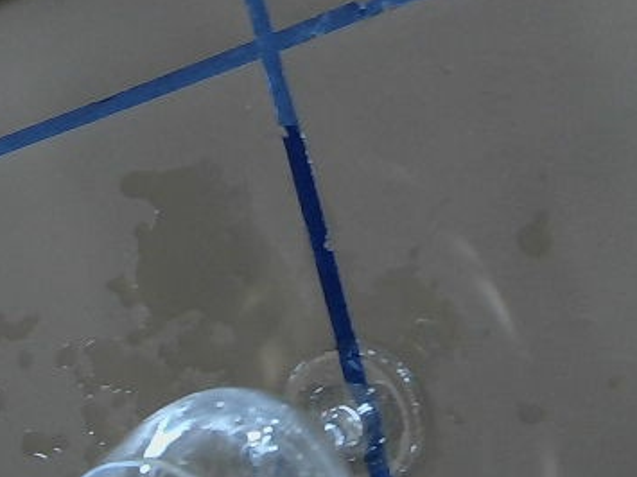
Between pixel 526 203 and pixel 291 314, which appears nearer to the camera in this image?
pixel 526 203

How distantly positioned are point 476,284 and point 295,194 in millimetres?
95

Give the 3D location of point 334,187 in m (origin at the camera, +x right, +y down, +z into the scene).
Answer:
(0.008, -0.025, 0.398)

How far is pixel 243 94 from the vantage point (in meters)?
0.412

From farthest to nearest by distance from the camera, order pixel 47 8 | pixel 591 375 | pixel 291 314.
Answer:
pixel 47 8
pixel 291 314
pixel 591 375

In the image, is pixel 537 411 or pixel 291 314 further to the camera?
pixel 291 314

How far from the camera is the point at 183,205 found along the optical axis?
0.422m

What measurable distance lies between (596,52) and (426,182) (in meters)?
0.090

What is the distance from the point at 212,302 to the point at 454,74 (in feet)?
0.530

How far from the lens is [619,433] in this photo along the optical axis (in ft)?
1.189

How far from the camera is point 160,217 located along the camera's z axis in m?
0.426

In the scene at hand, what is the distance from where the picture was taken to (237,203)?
1.356ft

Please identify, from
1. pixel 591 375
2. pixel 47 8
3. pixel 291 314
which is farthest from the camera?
pixel 47 8

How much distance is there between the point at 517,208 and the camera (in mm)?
373

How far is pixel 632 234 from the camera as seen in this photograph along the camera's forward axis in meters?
0.360

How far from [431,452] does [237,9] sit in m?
0.233

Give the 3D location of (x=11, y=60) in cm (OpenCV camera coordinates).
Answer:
(-17.3, -10.1, 45.4)

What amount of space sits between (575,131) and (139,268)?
8.78 inches

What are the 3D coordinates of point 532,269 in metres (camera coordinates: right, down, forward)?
(0.093, 0.014, 0.372)

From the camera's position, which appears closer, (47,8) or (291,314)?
(291,314)

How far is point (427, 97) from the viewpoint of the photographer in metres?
0.384

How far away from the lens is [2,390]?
457mm

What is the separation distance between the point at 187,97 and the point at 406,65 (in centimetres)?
11.3
